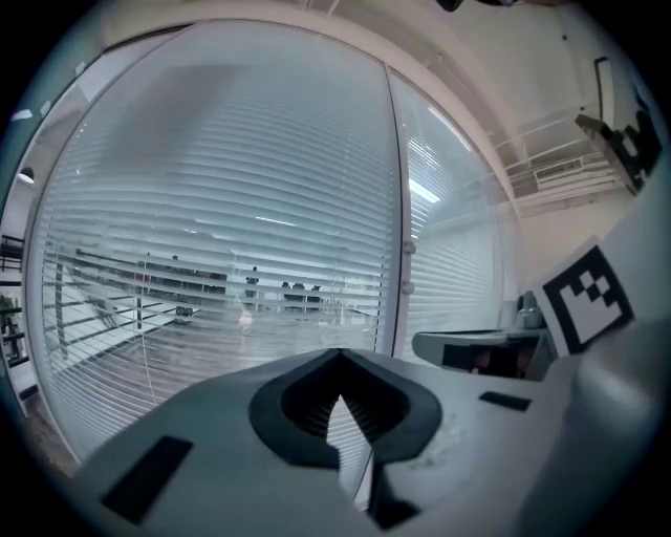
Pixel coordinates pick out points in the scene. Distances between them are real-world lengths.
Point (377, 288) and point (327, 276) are 5.3 inches apart.
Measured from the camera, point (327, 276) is 12.9 inches away.
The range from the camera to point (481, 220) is 29.1 inches.
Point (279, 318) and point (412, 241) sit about 14.8 inches from each other.
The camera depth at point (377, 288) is 14.9 inches.
